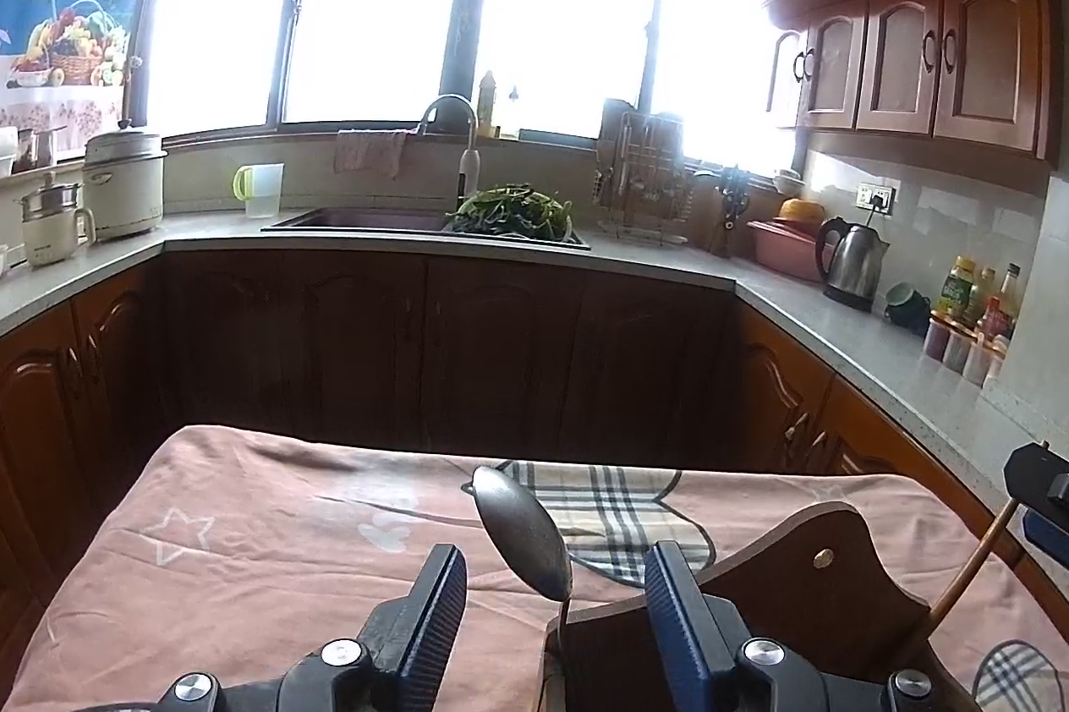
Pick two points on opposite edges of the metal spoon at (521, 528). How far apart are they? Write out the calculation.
Actual size ≈ 3.7 cm
Endpoints: (482, 466), (569, 605)
Size in the image = √((569 - 482)² + (605 - 466)²) = 164 px
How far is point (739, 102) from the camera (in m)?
1.57
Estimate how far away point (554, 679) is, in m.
0.13
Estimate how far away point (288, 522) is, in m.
0.34
